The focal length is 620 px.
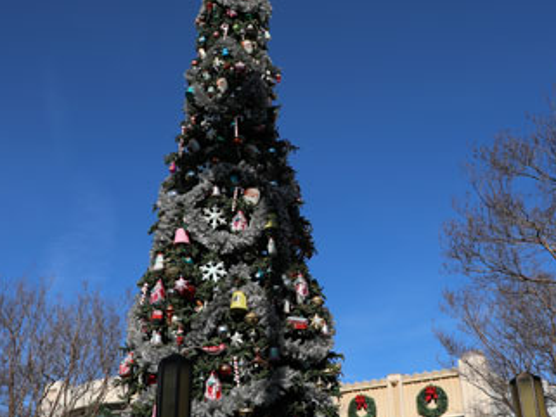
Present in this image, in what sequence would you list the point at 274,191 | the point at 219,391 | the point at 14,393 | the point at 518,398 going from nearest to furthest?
the point at 518,398 < the point at 219,391 < the point at 274,191 < the point at 14,393

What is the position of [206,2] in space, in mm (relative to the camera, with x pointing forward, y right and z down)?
(12109, -1362, -3971)

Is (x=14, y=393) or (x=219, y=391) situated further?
(x=14, y=393)

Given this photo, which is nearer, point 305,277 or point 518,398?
point 518,398

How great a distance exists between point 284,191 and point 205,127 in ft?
6.20

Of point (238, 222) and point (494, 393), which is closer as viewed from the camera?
point (238, 222)

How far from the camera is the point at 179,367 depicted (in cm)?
617

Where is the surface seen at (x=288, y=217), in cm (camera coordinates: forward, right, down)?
(1043, 18, 14)

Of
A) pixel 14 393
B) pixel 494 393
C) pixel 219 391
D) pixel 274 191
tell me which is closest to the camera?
pixel 219 391

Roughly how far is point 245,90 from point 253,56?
899 mm

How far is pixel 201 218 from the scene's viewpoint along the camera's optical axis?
9.94 metres

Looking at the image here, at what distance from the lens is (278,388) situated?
8556 millimetres

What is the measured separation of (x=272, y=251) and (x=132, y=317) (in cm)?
236

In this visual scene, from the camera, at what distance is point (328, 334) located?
9610 mm

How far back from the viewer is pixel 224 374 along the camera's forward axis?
8.79m

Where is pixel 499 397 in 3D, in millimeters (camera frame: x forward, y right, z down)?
(18510, 6684, 5689)

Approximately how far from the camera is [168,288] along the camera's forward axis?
9.54 m

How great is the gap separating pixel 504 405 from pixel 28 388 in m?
13.4

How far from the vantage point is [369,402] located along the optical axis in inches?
1015

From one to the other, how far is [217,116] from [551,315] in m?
10.1

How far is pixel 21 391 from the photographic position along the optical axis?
48.9 ft

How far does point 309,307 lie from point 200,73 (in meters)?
4.65

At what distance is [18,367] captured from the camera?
592 inches
